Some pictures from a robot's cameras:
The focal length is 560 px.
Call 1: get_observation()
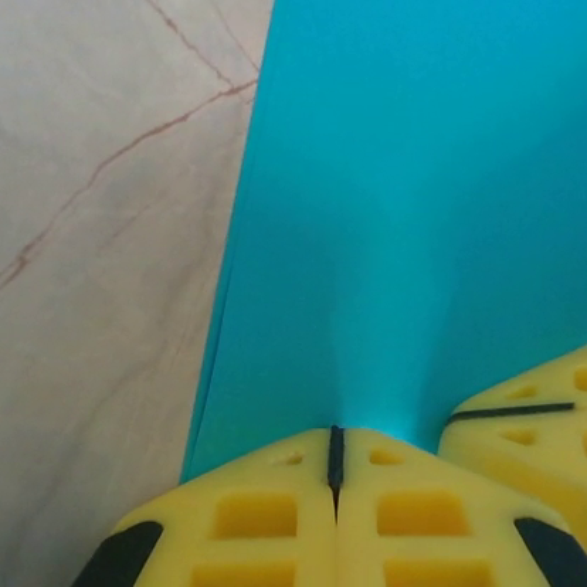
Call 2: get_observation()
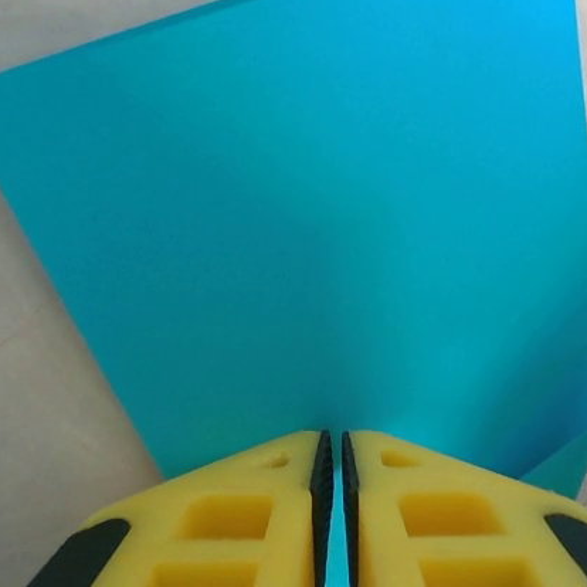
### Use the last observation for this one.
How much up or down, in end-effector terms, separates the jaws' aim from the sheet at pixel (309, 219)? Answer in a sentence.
That's 4.1 cm up, gripper frame.

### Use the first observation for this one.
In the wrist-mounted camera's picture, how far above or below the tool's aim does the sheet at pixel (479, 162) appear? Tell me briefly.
4.6 cm up in the wrist view.

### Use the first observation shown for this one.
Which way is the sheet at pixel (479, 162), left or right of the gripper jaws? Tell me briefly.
Right, judging by the image.

